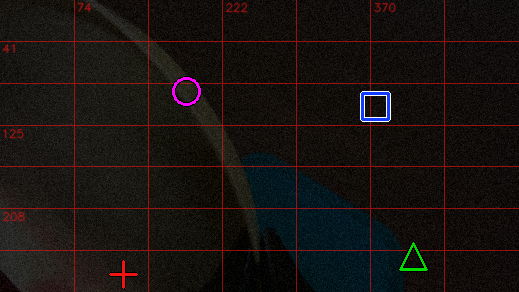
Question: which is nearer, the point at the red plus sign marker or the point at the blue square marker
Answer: the point at the red plus sign marker

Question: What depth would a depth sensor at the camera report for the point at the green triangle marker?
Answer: 0.446 metres

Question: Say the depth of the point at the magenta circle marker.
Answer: 0.087 metres

